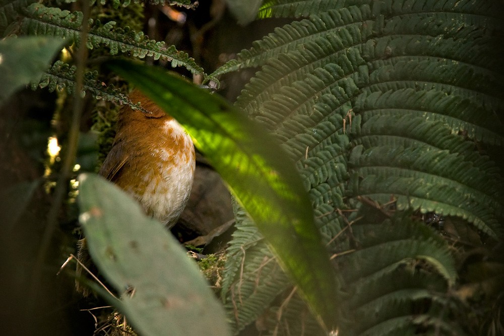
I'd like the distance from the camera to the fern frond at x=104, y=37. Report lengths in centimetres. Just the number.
65.4
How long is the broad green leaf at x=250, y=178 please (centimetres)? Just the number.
19.3
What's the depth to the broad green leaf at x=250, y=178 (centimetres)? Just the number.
46.0
